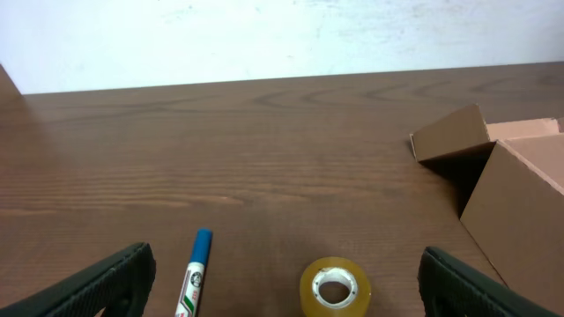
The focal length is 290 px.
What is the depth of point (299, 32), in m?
0.542
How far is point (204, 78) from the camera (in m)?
0.598
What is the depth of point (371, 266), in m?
0.259
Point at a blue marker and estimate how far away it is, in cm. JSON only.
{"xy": [195, 263], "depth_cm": 25.4}
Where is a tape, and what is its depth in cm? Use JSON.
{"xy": [331, 269], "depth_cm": 23.8}
